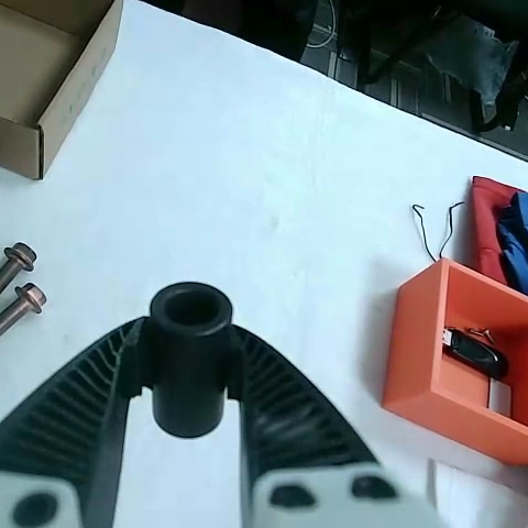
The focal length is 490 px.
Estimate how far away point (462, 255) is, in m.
0.42
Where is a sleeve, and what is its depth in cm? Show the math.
Location: (188, 386)
Edge pixels: (195, 283), (195, 437)
Size in pixels = 437 - 283 = 154 px
Actual size ≈ 4.6 cm
Distance from the camera = focal length × actual size / size in pixels = 490 × 4.6 / 154 = 14.6 cm
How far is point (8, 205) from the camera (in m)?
0.33
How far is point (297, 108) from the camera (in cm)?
45.0
